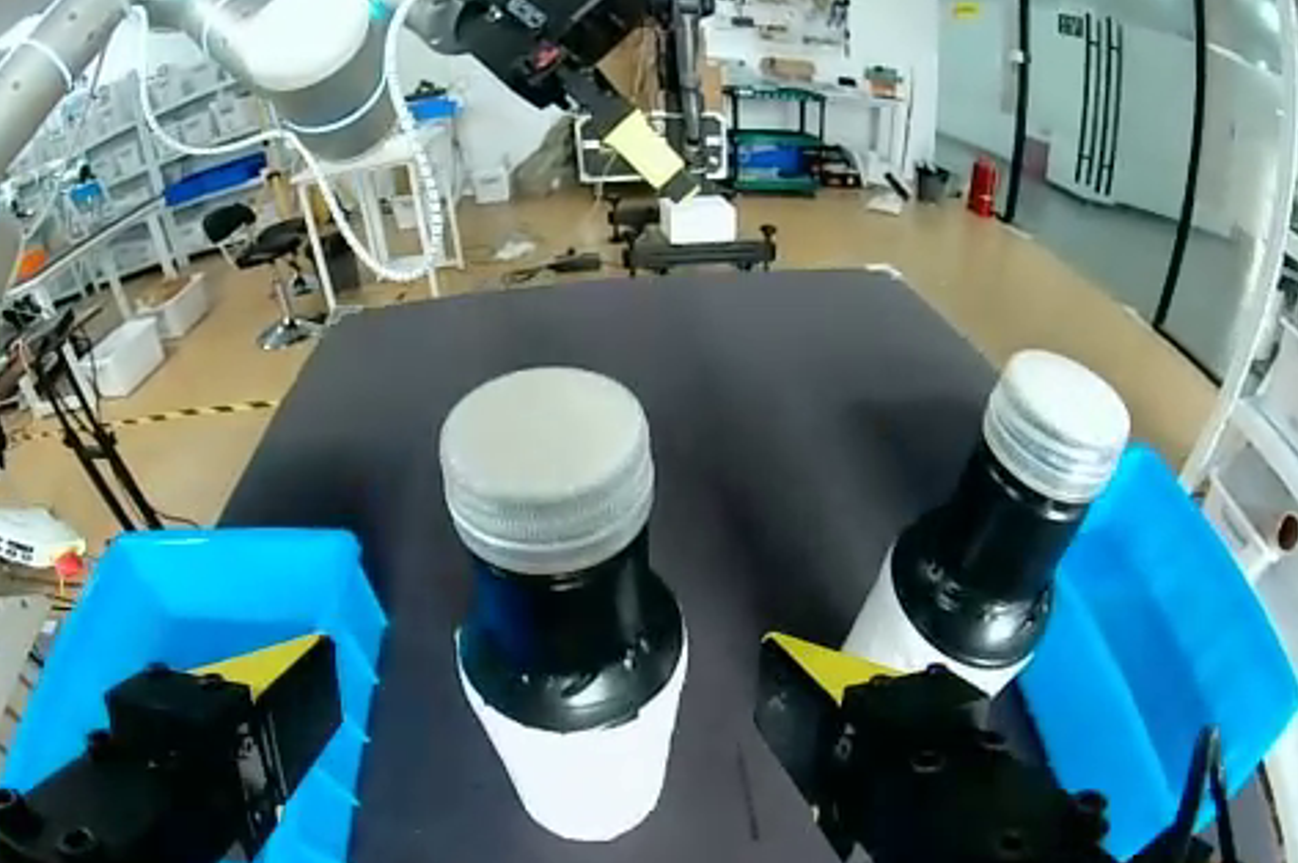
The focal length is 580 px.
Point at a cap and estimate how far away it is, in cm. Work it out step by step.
Position in the image: (545, 460)
Edge pixels: (444, 471), (653, 471)
Size in pixels = 653 - 444 = 209 px
Real size: about 3.6 cm
Distance = focal length * real size / size in pixels = 580 * 3.6 / 209 = 10.0 cm
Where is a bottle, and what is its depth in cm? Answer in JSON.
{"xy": [570, 636], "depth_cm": 11.4}
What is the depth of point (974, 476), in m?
0.13
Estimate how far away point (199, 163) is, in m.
3.22
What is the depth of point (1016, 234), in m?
2.80
